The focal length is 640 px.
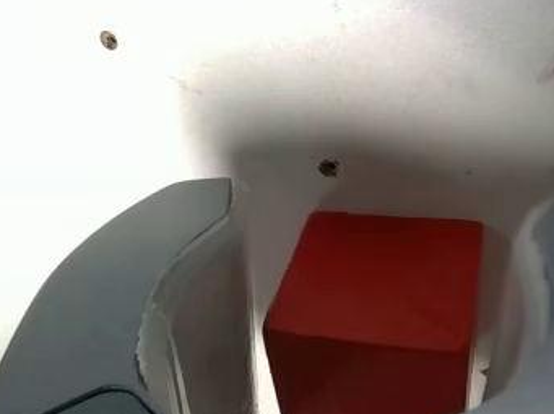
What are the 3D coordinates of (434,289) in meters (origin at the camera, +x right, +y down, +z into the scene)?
(0.031, 0.016, 0.126)

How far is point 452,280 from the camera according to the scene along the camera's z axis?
12.9 centimetres

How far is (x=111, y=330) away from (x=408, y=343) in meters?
0.057

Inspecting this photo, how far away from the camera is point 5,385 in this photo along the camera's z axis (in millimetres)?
75

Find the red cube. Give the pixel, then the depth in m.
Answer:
[377,322], 0.120 m

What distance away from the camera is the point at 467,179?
14.1 cm

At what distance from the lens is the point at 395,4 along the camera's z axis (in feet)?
0.404

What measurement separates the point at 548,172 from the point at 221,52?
7.3 centimetres

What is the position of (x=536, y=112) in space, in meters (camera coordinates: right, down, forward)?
(0.050, -0.018, 0.127)

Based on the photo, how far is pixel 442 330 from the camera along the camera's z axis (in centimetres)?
11.7

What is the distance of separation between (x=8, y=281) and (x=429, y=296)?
6.11 inches

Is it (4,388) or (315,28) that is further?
(315,28)

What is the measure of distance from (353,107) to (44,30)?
7.5cm

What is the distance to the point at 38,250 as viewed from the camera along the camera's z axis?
0.202 meters

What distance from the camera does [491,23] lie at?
12.0 cm

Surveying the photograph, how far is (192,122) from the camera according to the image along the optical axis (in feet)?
0.502

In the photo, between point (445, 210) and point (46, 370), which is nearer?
point (46, 370)
